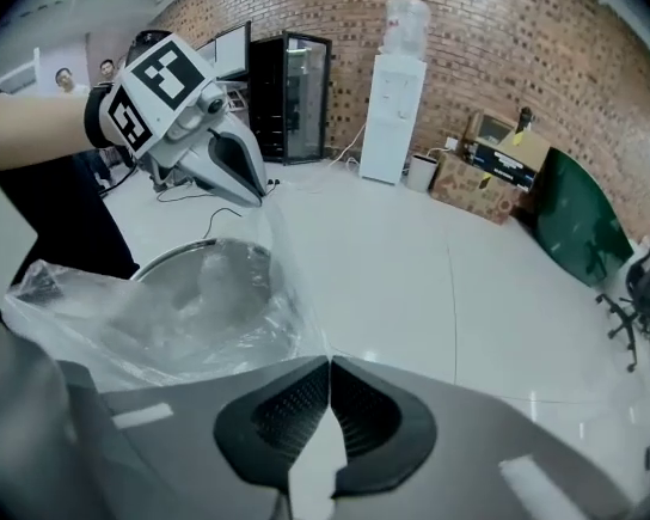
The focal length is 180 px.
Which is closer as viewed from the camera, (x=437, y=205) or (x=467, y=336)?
(x=467, y=336)

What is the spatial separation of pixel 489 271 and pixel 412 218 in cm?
47.2

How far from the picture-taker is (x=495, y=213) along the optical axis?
1.00m

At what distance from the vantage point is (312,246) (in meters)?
0.69

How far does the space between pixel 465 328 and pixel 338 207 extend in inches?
30.60

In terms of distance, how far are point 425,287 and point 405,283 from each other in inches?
3.01

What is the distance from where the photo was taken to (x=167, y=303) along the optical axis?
0.23 m

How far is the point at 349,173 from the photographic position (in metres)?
1.35

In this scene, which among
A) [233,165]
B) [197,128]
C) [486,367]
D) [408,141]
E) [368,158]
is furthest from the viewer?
[368,158]

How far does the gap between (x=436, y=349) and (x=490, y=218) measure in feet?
4.09

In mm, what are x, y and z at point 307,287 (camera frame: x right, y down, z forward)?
(-54, 85, 551)

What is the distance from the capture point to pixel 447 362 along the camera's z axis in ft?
1.26

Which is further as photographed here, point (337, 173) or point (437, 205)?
point (337, 173)

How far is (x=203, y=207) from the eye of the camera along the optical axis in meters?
0.92

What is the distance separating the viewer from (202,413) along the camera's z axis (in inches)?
1.67

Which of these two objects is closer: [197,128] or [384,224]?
[197,128]

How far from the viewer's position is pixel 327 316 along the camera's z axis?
0.48 metres

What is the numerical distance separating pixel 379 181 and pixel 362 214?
1.914ft

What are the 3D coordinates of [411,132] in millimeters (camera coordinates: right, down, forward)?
(549, -830, 958)

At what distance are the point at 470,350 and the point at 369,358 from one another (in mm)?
316

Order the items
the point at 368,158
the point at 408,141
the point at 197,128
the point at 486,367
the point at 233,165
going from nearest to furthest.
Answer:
the point at 197,128, the point at 233,165, the point at 486,367, the point at 408,141, the point at 368,158

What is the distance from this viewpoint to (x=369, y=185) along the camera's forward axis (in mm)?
1201

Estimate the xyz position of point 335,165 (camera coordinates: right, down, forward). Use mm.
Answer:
(86, -838, 1502)
